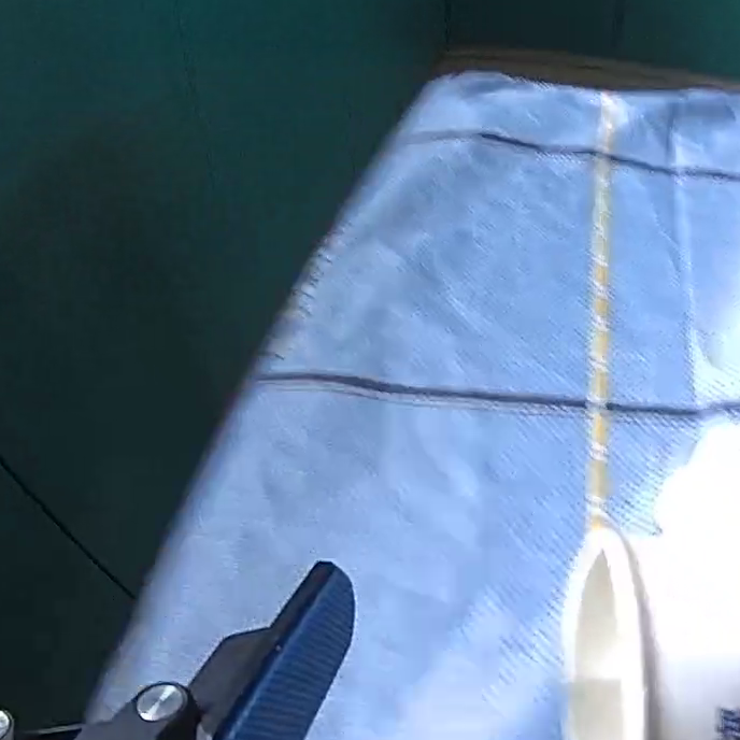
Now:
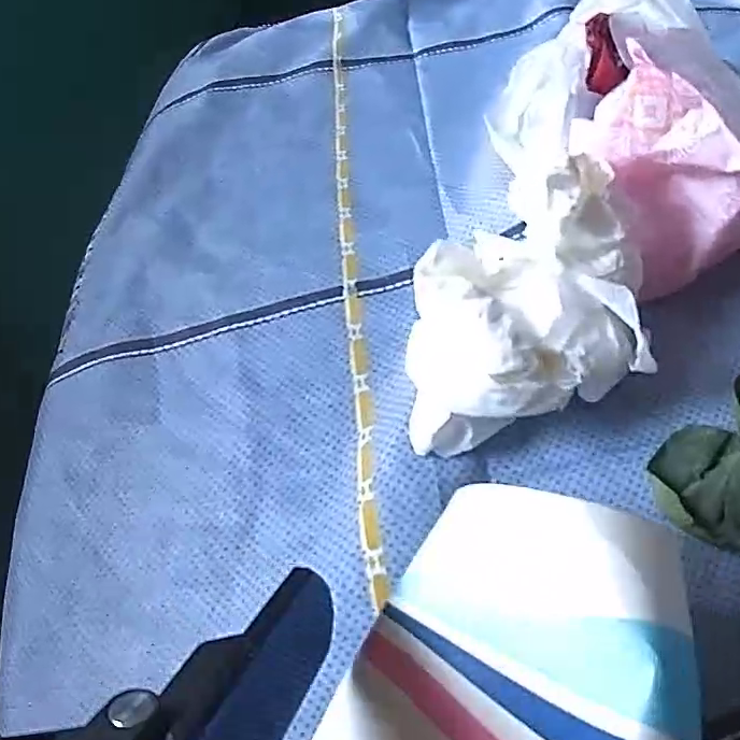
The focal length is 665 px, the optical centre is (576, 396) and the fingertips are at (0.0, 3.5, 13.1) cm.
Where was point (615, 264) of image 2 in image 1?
out of view
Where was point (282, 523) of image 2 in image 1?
[499, 617]
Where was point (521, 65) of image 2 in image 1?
out of view
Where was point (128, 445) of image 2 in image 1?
[344, 485]
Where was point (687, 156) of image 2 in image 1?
out of view
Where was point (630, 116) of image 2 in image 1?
out of view
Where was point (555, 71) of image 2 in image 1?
out of view
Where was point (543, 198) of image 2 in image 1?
out of view
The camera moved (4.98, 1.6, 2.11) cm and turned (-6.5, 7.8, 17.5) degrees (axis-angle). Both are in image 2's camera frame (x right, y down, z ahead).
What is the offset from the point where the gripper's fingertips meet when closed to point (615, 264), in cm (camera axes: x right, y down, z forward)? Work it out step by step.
In image 1: out of view, so can't triangulate
Depth ~ 16.5 cm
Right of the camera = (x - centre x) * depth / focal length = (615 - 576) * 16.5 / 665 = 1.0 cm
Down from the camera = (y - centre y) * depth / focal length = (264 - 396) * 16.5 / 665 = -3.3 cm
Offset = (right, down, depth) - fingertips = (1.0, -3.3, 16.5) - (0.0, 3.5, 13.1) = (1.0, -6.8, 3.4) cm
Is that point where the fingertips would close? no
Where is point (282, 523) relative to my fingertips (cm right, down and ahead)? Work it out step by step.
In image 1: (499, 617)
Lens distortion: too large to triangulate
Depth ~ 16.6 cm
Right of the camera ~ -8.0 cm
Down from the camera ~ 3.4 cm
Offset = (right, down, depth) - fingertips = (-8.0, 3.4, 16.6) - (0.0, 3.5, 13.1) = (-8.0, -0.1, 3.5) cm
Is that point where the fingertips would close? no
